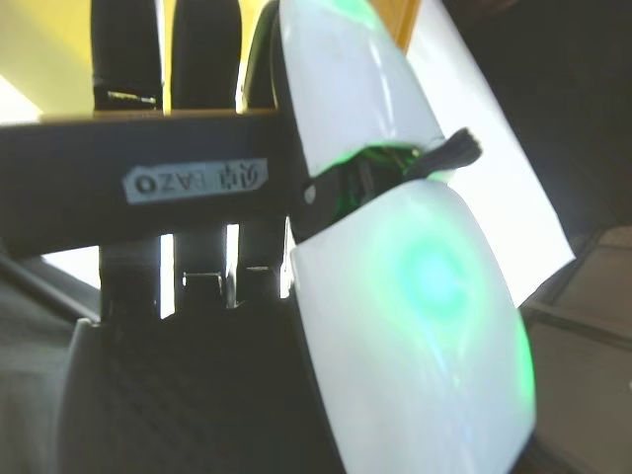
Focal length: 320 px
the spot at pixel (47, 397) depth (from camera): 39.5 centimetres.
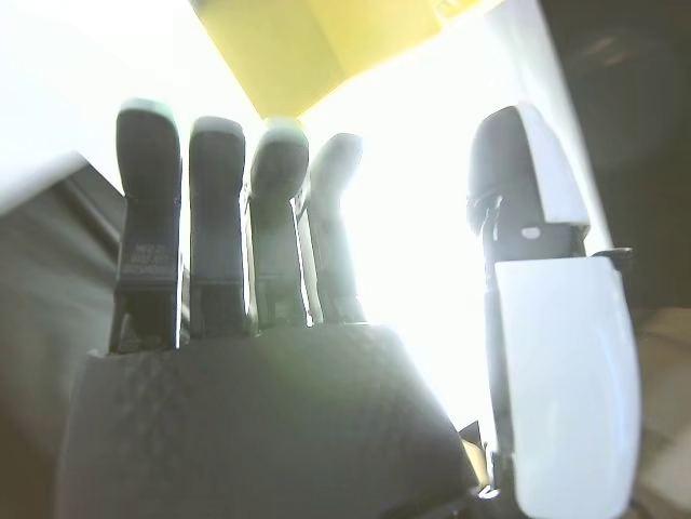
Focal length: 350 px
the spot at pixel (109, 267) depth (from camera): 47.8 centimetres.
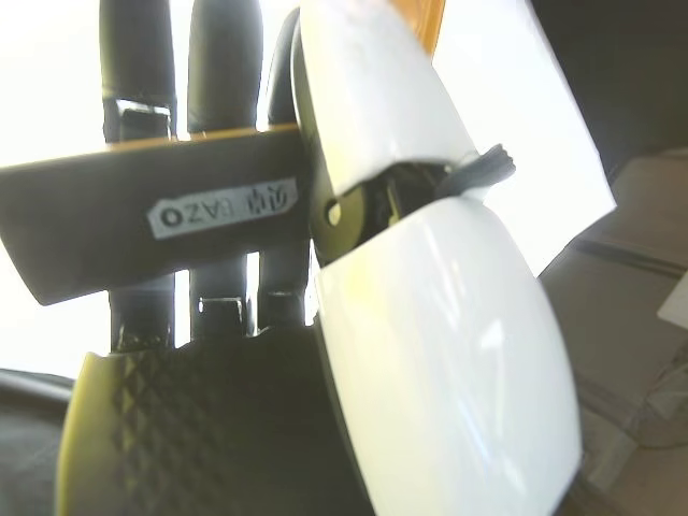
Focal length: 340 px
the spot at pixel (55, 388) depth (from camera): 40.2 centimetres.
